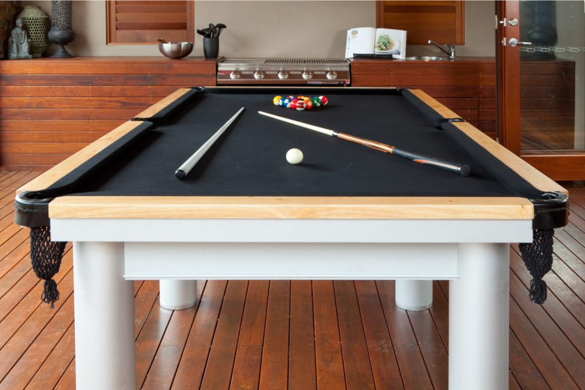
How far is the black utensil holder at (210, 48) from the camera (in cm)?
531.6
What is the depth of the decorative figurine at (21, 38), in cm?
525.0
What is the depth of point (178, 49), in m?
5.238
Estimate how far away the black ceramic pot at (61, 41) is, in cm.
538.7
